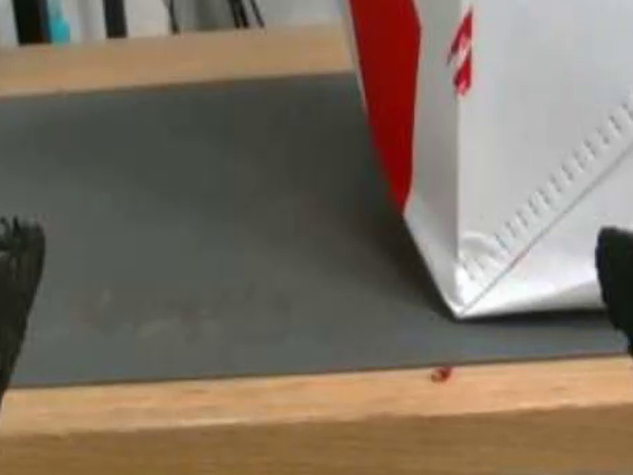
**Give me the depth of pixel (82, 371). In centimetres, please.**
26.8 cm.

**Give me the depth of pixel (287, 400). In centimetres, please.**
25.3 cm.

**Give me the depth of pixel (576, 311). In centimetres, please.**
29.2 cm.

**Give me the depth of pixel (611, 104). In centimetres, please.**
25.4 cm.

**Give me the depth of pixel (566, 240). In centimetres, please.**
26.7 cm.

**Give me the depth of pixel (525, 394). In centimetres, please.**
25.1 cm.

